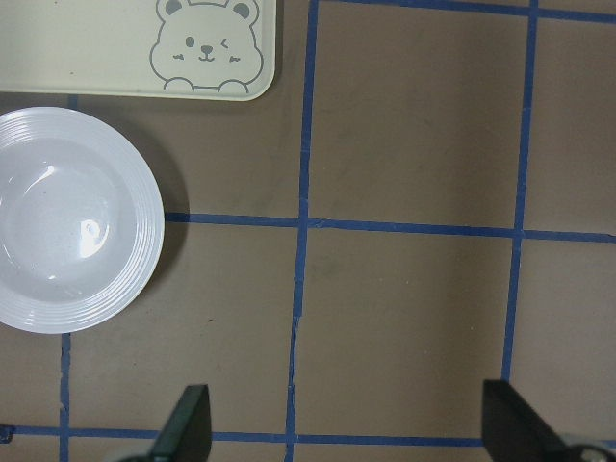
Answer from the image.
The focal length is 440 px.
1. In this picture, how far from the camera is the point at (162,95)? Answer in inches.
18.2 in
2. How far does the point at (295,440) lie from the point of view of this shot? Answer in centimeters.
49.3 cm
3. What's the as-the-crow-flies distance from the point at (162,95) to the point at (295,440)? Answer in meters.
0.399 m
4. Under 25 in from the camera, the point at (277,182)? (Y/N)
Y
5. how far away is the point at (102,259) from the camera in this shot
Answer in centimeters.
46.5 cm
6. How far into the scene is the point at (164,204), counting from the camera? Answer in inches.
18.5 in
